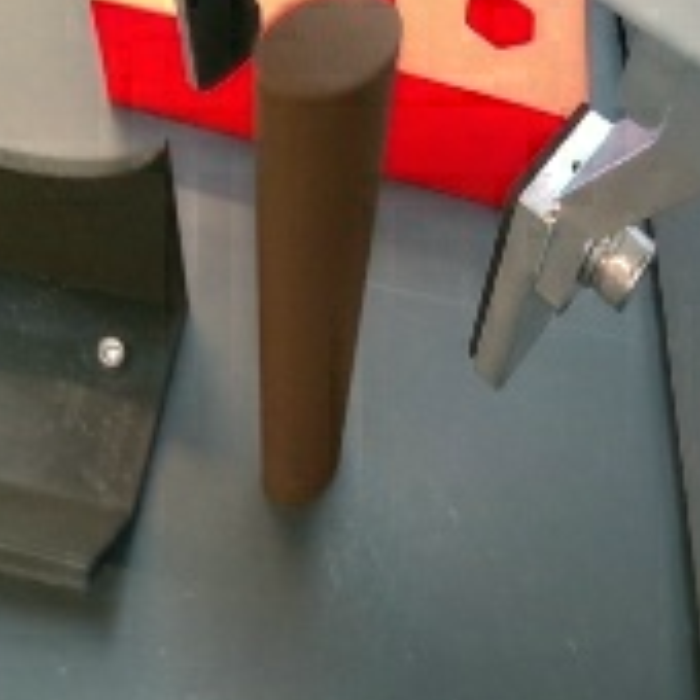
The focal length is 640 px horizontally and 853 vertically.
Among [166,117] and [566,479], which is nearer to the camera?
[566,479]

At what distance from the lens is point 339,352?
189 millimetres

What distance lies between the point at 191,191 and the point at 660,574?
23.4cm

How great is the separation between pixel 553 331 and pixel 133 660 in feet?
0.653

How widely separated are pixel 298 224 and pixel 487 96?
16.5cm

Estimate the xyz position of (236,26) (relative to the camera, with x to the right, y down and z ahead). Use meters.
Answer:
(-0.029, -0.062, 0.160)

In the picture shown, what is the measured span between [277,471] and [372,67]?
0.432 feet

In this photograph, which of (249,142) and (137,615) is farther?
(249,142)

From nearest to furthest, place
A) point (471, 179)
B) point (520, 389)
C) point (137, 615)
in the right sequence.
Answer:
point (137, 615)
point (520, 389)
point (471, 179)

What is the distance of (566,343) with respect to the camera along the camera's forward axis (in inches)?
11.39

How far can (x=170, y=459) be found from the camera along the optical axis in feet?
0.813

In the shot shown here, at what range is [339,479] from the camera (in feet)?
0.827

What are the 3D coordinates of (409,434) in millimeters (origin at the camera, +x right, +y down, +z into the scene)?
(24, 25, 263)

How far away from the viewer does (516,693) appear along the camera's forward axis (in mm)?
227

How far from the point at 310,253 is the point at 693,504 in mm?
184

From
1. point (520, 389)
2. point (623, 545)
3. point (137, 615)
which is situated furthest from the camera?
point (520, 389)

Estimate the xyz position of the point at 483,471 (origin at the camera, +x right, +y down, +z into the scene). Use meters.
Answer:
(0.053, 0.036, 0.260)

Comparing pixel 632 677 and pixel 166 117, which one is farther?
pixel 166 117

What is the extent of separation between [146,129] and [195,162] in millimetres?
31

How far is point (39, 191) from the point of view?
0.231m

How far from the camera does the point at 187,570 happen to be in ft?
0.759

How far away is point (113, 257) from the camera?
9.86 inches

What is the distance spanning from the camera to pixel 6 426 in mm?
238
